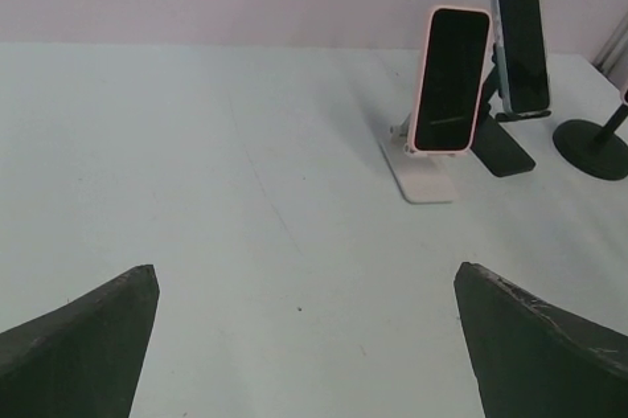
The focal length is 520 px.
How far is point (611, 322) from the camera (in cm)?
51.9
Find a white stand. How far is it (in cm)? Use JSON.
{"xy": [422, 180], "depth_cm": 59.4}
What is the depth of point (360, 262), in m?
0.502
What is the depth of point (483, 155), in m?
0.655
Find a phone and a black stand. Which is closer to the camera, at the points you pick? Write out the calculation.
Phone: at (443, 119), depth ≈ 54.9 cm
Black stand: at (496, 147), depth ≈ 66.8 cm
Comparison: 54.9 < 66.8
Answer: phone
